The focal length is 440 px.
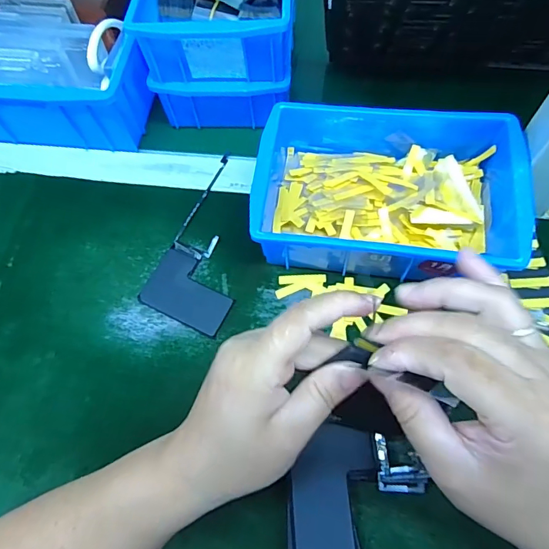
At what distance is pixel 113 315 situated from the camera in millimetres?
367

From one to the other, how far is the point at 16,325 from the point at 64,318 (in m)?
0.041

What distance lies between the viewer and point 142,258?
389 millimetres

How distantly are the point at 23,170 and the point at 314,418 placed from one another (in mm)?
400

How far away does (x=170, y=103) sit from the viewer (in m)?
0.423

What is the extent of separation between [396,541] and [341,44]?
444 mm

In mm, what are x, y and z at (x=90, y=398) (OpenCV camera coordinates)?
(-145, 97, 343)

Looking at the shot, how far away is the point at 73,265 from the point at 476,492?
346 mm

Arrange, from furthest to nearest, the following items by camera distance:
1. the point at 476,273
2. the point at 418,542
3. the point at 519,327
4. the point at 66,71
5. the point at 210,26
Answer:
the point at 66,71 > the point at 210,26 > the point at 418,542 > the point at 476,273 > the point at 519,327

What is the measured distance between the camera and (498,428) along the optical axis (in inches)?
6.92

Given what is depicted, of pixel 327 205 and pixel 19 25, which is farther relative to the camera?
pixel 19 25

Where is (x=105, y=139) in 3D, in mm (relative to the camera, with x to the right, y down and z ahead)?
(-169, -135, 427)

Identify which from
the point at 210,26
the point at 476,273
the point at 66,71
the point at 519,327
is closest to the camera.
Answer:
the point at 519,327

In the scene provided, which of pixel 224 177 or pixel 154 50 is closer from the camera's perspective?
pixel 154 50

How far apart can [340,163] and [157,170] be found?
0.180 m

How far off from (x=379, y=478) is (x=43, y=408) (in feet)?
0.844

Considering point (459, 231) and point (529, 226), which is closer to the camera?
point (529, 226)

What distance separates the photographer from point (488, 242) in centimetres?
36.1

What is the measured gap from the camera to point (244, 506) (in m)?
0.310

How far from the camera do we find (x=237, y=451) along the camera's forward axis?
0.207 meters

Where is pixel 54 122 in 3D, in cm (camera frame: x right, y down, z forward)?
(-21.5, -14.9, 41.5)

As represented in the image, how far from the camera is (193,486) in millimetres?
219

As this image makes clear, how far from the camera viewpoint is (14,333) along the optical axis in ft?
1.193
